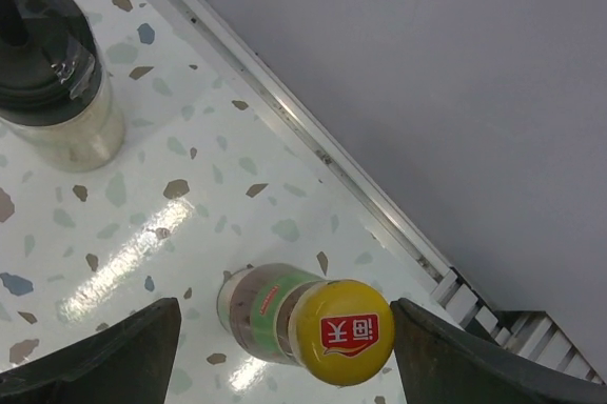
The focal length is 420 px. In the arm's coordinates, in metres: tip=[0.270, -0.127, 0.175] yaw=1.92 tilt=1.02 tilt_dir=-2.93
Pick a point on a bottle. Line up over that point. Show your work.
Bottle: at (26, 55)
Going straight down, the gripper lands at: (282, 308)
Gap right in the image ≈ -0.107 m
Gap up in the image ≈ 0.110 m
Image right, in the arm's axes = (cos(yaw), sin(yaw)) = (cos(1.92), sin(1.92)) = (-0.342, 0.940)
Image up, in the arm's axes = (-sin(yaw), cos(yaw)) = (-0.940, -0.342)
Move = gap right × image right + gap up × image up = -0.107 × (-0.342, 0.940) + 0.110 × (-0.940, -0.342) = (-0.067, -0.138) m
Target = tip + move = (0.270, -0.127) + (-0.067, -0.138) = (0.203, -0.265) m
Length of the move = √((-0.067)² + (-0.138)²) = 0.153 m
Already lined up (within 0.02 m)? 0.153 ≥ 0.02, so no
